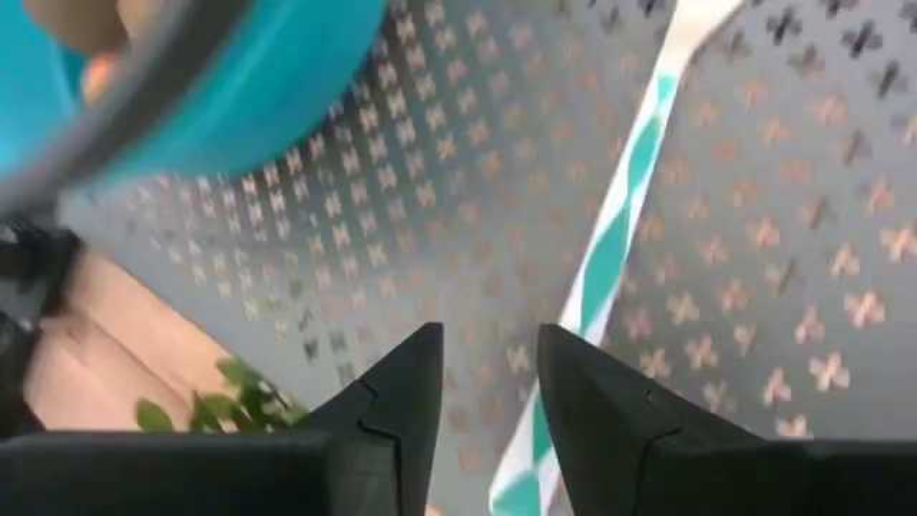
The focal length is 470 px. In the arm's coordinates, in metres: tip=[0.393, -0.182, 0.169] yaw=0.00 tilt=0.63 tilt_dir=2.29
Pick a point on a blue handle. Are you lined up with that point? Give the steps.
Blue handle: at (616, 244)
Spot straight below the gripper: (528, 334)
Offset right in the image ≈ 0.024 m
Offset up in the image ≈ 0.024 m
Image right, in the arm's axes = (cos(yaw), sin(yaw)) = (cos(0.00), sin(0.00)) = (1.000, 0.000)
Image up, in the arm's axes = (-sin(yaw), cos(yaw)) = (0.000, 1.000)
Move = offset right × image right + offset up × image up = 0.024 × (1.000, 0.000) + 0.024 × (0.000, 1.000) = (0.024, 0.024) m
New position = tip + move = (0.393, -0.182) + (0.024, 0.024) = (0.417, -0.158) m
Distance to move = √(0.024² + 0.024²) = 0.034 m
Lined up (within 0.02 m)? 0.034 ≥ 0.02, so no
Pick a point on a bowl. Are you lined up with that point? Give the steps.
Bowl: at (217, 86)
Spot straight below the gripper: (528, 334)
Offset right in the image ≈ -0.052 m
Offset up in the image ≈ 0.055 m
Image right, in the arm's axes = (cos(yaw), sin(yaw)) = (cos(0.00), sin(0.00)) = (1.000, 0.000)
Image up, in the arm's axes = (-sin(yaw), cos(yaw)) = (0.000, 1.000)
Move = offset right × image right + offset up × image up = -0.052 × (1.000, 0.000) + 0.055 × (0.000, 1.000) = (-0.052, 0.055) m
New position = tip + move = (0.393, -0.182) + (-0.052, 0.055) = (0.341, -0.127) m
Distance to move = √((-0.052)² + 0.055²) = 0.076 m
Lined up (within 0.02 m)? 0.076 ≥ 0.02, so no
